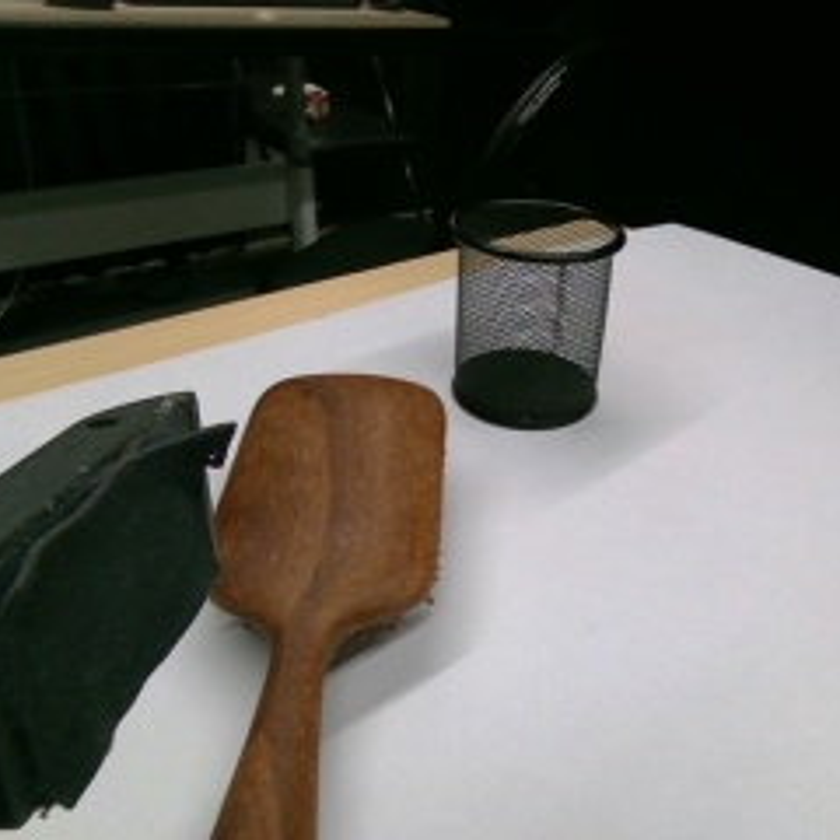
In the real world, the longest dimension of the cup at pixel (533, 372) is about 127 mm.
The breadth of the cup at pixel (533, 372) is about 74 mm.
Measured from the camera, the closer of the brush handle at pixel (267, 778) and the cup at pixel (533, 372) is the brush handle.
